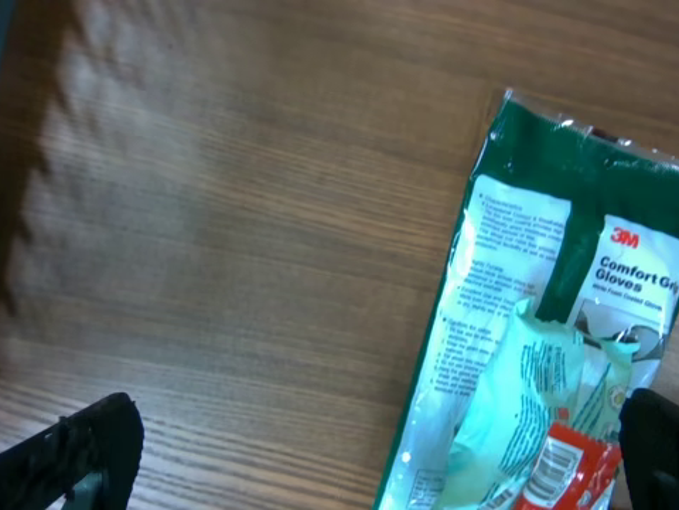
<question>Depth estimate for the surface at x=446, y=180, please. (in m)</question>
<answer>0.246</answer>
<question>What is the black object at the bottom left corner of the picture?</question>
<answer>It is one of the gripper's fingers.</answer>
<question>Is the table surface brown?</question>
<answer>Yes, it is.</answer>
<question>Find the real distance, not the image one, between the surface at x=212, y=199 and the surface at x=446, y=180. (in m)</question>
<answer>0.125</answer>
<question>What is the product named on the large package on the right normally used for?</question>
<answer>Protecting the hands and improving grip</answer>
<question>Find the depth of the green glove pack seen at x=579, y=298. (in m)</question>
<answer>0.232</answer>
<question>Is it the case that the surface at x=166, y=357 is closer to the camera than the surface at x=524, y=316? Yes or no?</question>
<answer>no</answer>
